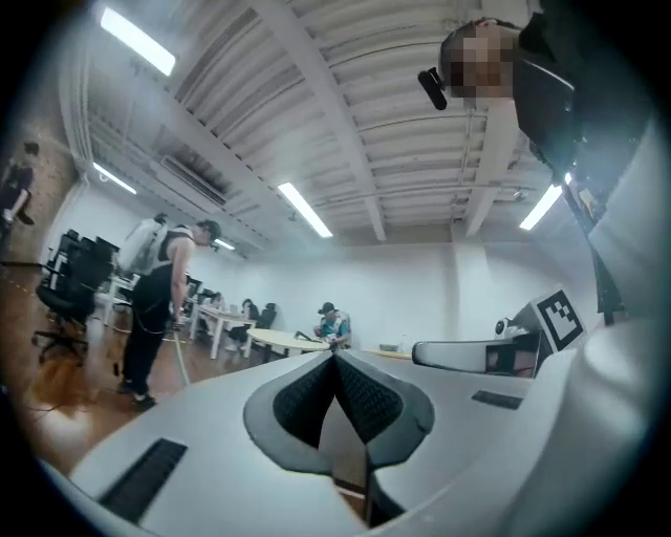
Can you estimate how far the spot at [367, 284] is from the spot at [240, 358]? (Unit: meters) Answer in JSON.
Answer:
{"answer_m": 2.85}
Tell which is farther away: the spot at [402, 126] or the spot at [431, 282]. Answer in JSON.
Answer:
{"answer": "spot at [431, 282]"}
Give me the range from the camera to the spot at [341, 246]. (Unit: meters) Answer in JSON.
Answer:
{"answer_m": 3.53}
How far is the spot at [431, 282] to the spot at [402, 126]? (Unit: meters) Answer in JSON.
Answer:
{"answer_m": 2.43}
